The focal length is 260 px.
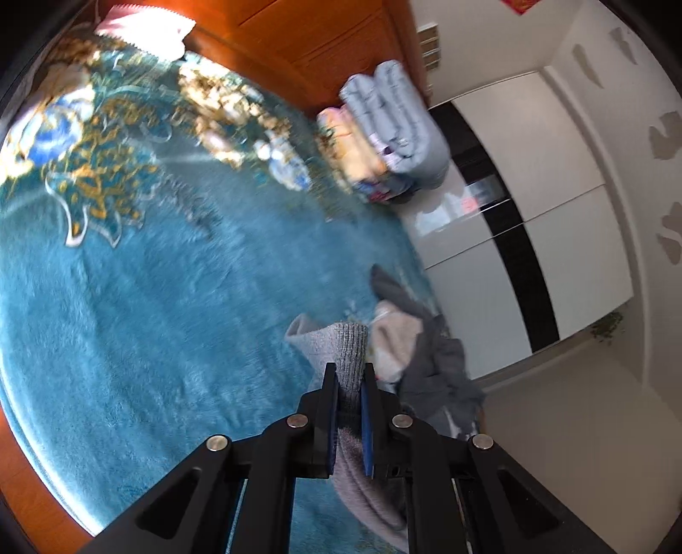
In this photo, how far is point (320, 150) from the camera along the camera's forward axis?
0.81m

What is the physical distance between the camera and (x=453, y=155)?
1.58m

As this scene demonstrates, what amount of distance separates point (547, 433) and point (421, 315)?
2768mm

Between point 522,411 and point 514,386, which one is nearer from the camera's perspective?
point 522,411

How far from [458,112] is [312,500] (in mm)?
2224

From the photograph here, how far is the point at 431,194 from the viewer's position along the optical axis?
173.2cm

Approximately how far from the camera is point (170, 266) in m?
0.21

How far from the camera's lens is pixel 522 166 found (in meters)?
1.42

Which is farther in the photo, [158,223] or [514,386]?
[514,386]

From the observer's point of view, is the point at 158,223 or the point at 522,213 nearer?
the point at 158,223

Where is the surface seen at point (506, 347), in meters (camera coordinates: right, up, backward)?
(1.341, -0.398, -1.857)

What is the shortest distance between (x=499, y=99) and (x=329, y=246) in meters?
2.02

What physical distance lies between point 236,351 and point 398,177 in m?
1.03

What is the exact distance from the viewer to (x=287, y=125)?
64.2cm

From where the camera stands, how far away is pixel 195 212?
0.863 feet

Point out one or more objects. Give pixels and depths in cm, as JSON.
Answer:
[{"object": "teal floral plush blanket", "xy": [170, 298], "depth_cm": 19.9}]

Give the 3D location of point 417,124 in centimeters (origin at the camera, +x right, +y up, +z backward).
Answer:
(25.3, 60.9, -73.7)

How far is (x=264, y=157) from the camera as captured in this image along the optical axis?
0.47 metres
